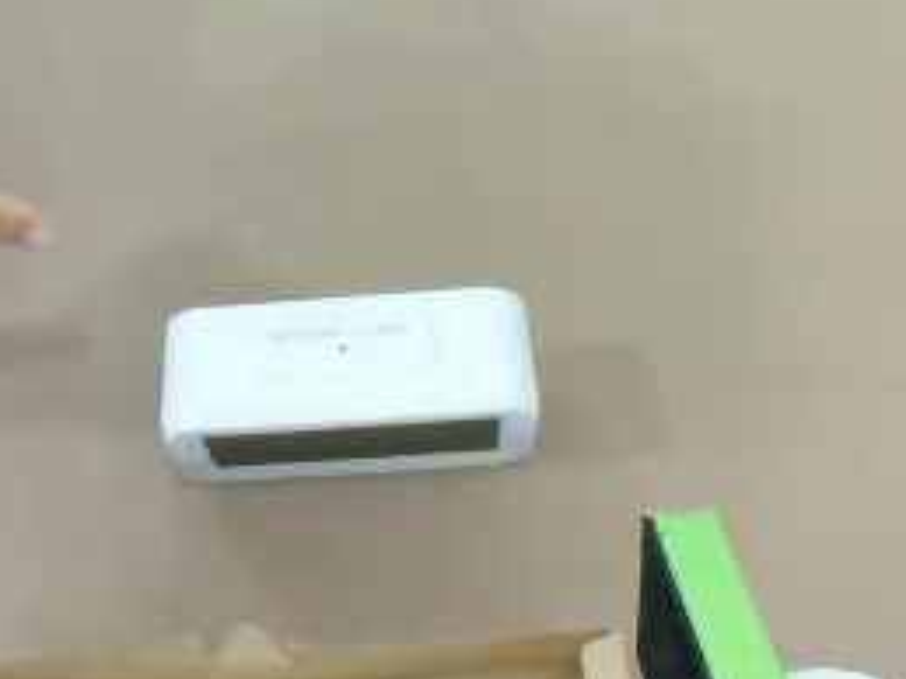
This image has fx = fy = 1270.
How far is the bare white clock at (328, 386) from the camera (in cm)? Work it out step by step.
True span ≈ 13.1 cm
Edge pixels: (163, 397), (533, 374)
Span in the image = sqrt((533 - 163)^2 + (397 - 374)^2) = 371 px
Depth = focal length * true span / span in the image = 1270 * 13.1 / 371 = 44.8 cm
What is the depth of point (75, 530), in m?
0.504
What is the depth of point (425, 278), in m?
0.535
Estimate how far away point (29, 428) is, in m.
0.525
